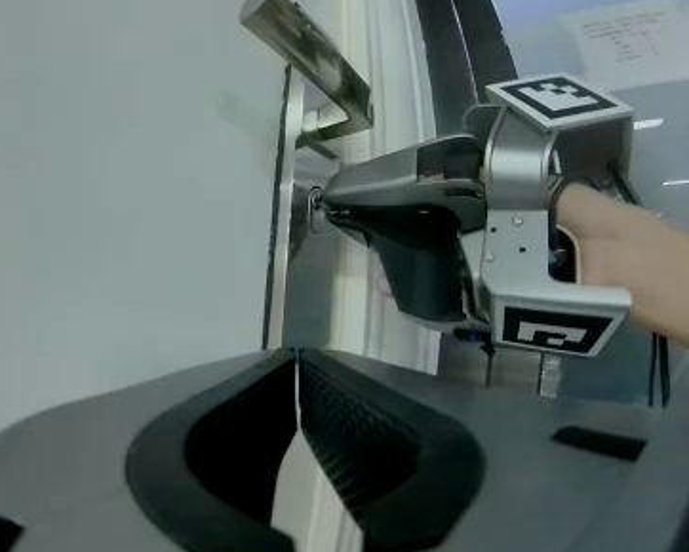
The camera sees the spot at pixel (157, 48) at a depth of 10 cm.
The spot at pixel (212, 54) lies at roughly 13 cm from the camera.
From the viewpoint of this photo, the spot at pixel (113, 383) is 11 cm away.
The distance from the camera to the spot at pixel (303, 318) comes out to 22 cm.
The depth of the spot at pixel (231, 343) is 17 cm.
